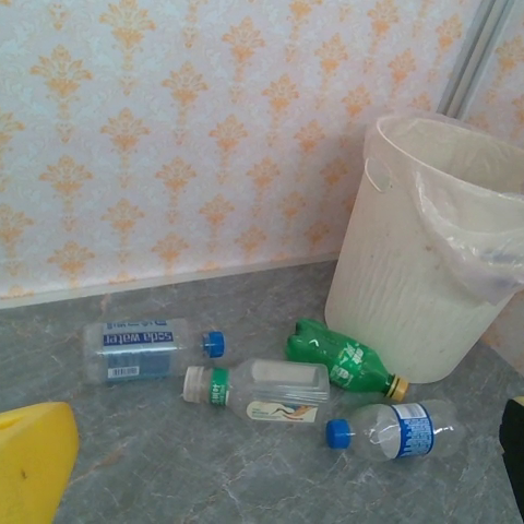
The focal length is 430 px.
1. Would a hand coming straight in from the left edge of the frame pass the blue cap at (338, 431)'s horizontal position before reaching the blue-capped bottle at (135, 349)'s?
no
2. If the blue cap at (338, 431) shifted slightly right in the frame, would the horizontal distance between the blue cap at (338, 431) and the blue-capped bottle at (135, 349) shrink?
no
